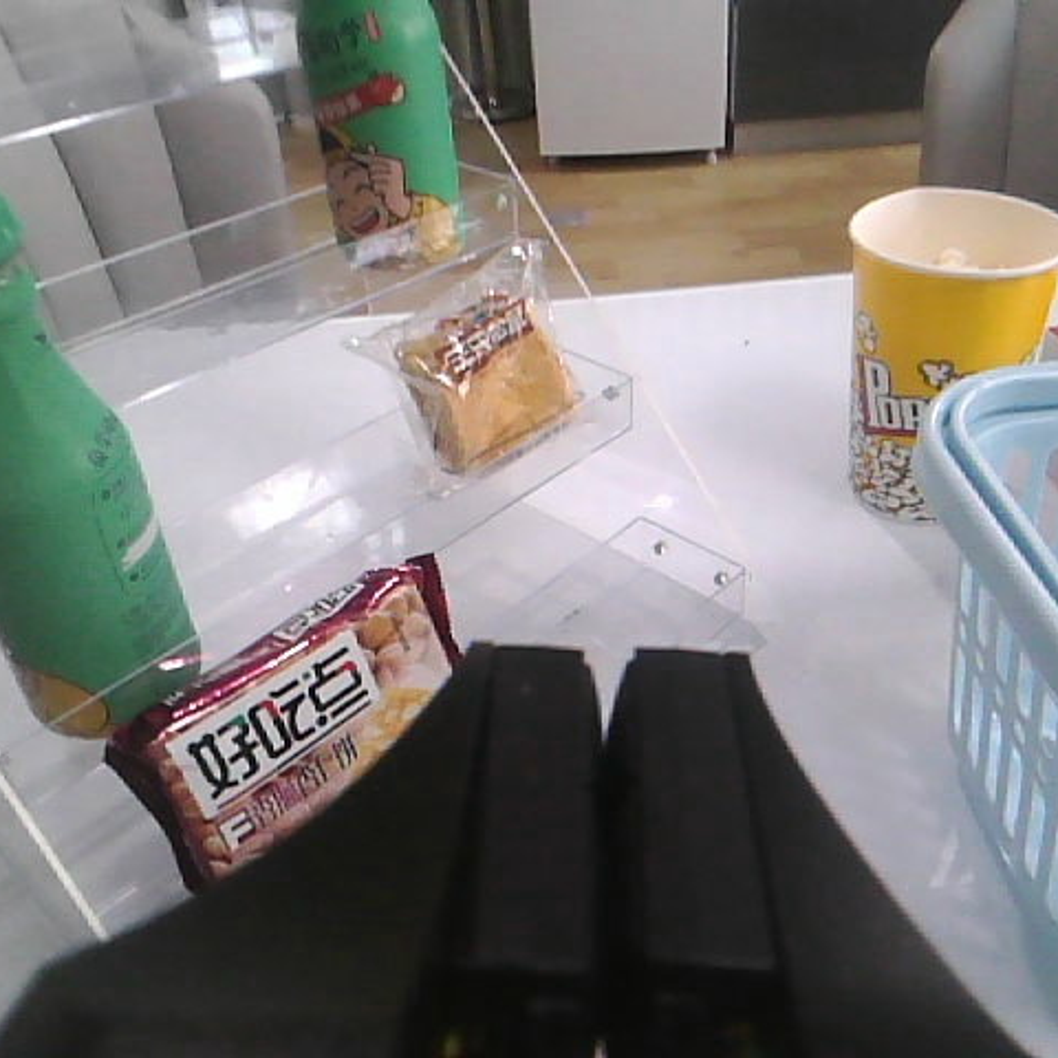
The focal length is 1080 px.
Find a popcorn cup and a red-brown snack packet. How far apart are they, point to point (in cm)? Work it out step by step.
Popcorn cup: pixel (1008, 243), depth ≈ 62.2 cm
Red-brown snack packet: pixel (247, 750), depth ≈ 40.1 cm
Difference in the image plane ≈ 43.1 cm
Depth difference = 62.2 - 40.1 = 22.1 cm
Straight-line distance = sqrt(difference in the image plane^2 + depth difference^2) = sqrt(43.1^2 + 22.1^2) = 48.4 cm
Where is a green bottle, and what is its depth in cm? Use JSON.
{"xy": [31, 474], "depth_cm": 35.4}
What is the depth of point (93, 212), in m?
1.497
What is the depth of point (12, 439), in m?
0.349
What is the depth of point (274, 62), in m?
0.518
